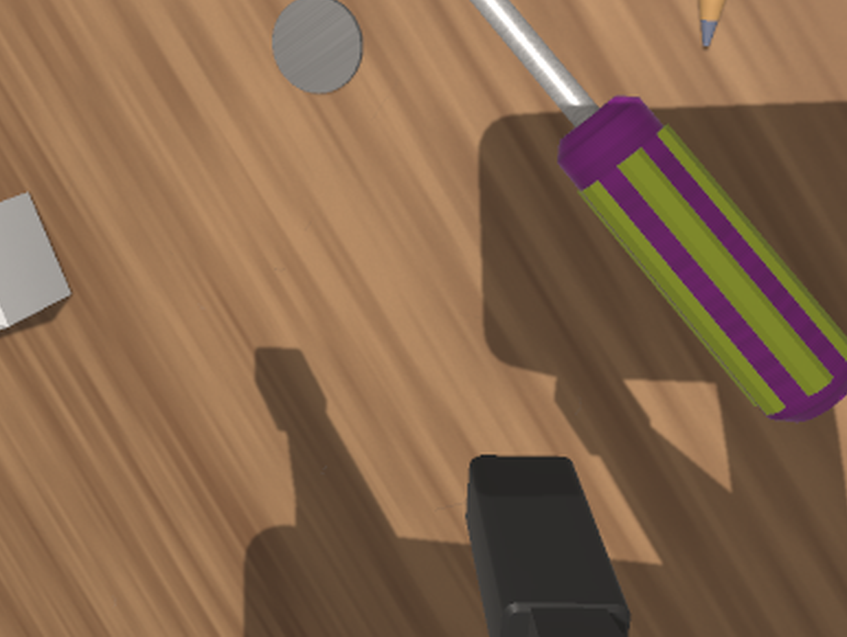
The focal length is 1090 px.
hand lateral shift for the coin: Right: 1 centimetre.
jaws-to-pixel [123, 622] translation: Left: 5 centimetres; down: 15 centimetres; forward: 15 centimetres.
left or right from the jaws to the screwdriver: Right.
